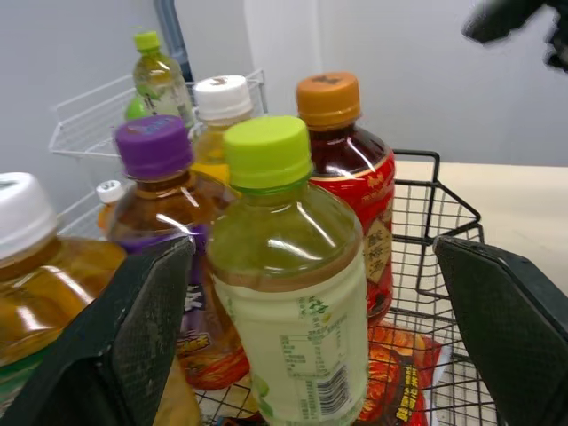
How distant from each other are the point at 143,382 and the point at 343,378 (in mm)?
112

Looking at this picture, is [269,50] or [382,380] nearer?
[382,380]

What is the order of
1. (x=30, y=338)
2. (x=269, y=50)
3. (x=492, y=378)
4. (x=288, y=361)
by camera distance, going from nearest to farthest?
(x=492, y=378) < (x=30, y=338) < (x=288, y=361) < (x=269, y=50)

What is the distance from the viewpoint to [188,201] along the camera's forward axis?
6.34 inches

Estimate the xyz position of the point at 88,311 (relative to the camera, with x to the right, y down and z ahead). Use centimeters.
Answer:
(-3.6, 1.8, 6.3)

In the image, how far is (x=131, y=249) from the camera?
0.498 ft

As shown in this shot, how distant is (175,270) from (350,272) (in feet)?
0.23

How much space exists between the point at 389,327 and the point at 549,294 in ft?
0.85

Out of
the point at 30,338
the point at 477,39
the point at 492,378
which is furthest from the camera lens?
the point at 477,39

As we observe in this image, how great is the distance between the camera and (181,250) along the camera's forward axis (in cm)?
9.1

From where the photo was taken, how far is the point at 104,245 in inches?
5.58

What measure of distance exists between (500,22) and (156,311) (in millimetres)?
250

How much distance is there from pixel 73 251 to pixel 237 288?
0.201 feet

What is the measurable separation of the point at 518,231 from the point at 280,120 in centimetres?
45.9

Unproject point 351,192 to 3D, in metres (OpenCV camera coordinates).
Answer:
(0.032, -0.011, 0.172)

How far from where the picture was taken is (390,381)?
0.26 meters

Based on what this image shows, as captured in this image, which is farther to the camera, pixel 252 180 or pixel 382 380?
pixel 382 380

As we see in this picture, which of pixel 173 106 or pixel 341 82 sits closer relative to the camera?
pixel 341 82

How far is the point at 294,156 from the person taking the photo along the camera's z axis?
0.12 m

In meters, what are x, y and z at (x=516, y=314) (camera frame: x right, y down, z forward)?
(0.045, 0.020, 0.068)

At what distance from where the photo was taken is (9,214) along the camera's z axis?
0.10 meters

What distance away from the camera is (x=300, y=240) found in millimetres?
126

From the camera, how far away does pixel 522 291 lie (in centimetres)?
6.7
